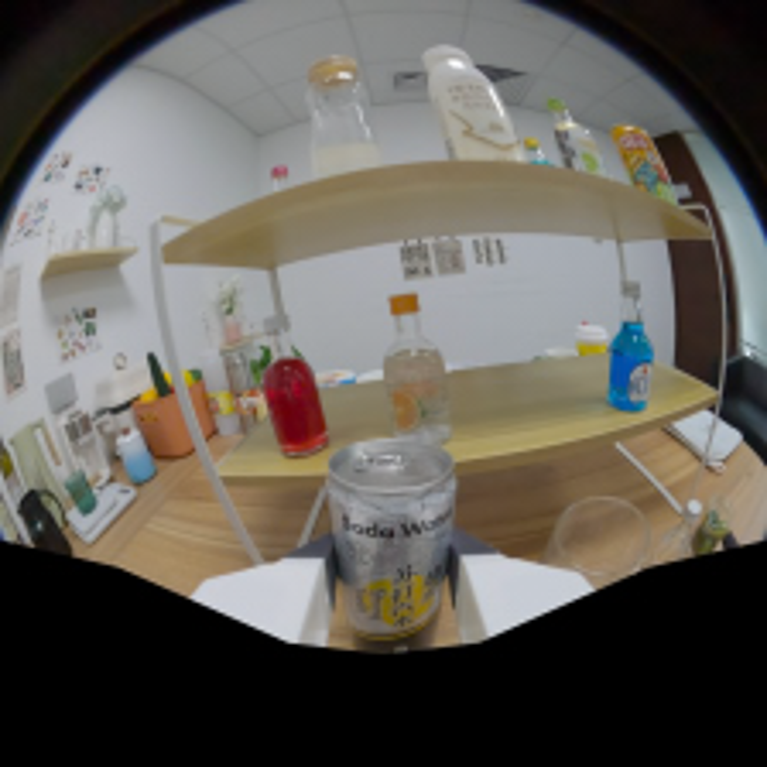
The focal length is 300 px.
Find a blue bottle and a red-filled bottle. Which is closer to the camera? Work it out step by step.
Blue bottle: pixel (631, 354), depth ~ 16.0 cm
Red-filled bottle: pixel (292, 392), depth ~ 18.9 cm
Depths: 16.0 < 18.9
Closer to the camera: blue bottle
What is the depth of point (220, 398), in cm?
63.8
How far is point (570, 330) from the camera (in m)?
1.870
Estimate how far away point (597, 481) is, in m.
0.313
